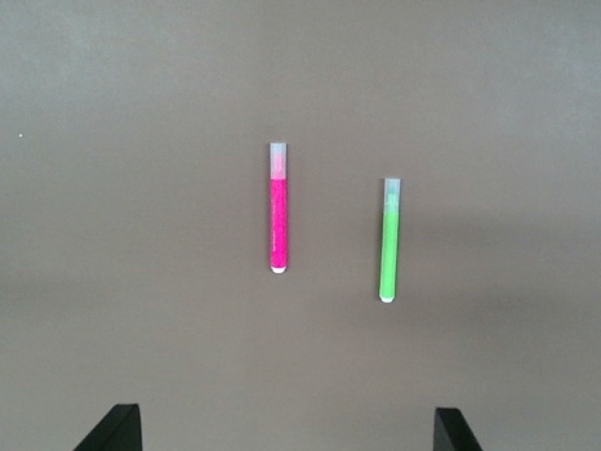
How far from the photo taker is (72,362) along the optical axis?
1.774 ft

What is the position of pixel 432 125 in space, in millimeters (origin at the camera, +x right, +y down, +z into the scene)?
(134, -101, 501)

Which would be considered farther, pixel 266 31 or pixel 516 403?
pixel 516 403

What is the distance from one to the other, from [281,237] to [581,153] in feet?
1.070

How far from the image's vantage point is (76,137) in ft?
1.617

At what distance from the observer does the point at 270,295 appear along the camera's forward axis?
0.532 m

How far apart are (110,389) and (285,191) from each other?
291 mm

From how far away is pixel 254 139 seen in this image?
0.499 metres

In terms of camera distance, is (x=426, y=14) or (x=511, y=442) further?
(x=511, y=442)

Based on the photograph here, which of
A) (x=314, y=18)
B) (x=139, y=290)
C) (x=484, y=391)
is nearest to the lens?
(x=314, y=18)

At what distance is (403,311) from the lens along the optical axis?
0.540m

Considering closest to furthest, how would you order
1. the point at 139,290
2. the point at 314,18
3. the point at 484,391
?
the point at 314,18 → the point at 139,290 → the point at 484,391

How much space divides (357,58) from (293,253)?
0.205 meters

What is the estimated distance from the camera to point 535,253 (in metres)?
0.531

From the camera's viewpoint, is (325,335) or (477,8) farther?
(325,335)

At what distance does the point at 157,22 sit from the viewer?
0.473 metres

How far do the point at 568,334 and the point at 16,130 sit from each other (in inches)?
24.41

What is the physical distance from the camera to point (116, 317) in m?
0.532

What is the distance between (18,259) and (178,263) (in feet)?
0.523

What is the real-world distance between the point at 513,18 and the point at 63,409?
0.623 m

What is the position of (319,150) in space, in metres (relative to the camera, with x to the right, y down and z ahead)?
(0.019, -0.075, 0.503)

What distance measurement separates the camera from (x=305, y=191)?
1.678 feet

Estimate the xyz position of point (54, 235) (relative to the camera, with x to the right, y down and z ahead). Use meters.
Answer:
(-0.246, 0.010, 0.512)
